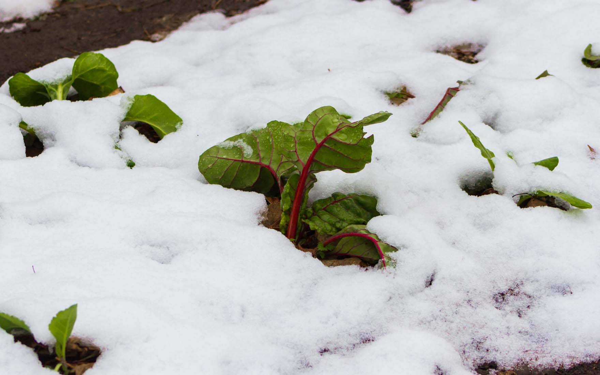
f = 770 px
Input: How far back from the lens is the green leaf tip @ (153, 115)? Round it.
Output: Roughly 104 cm.
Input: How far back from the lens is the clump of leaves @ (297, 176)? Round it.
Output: Roughly 88 cm.
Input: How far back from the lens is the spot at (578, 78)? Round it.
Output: Roughly 114 cm.
